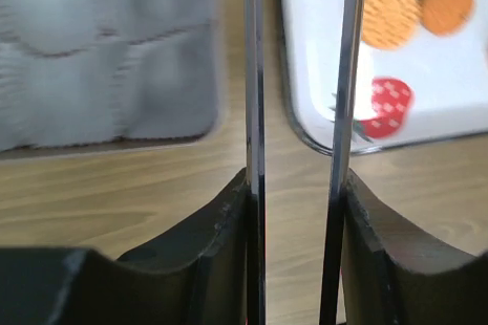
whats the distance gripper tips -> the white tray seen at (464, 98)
22.3 centimeters away.
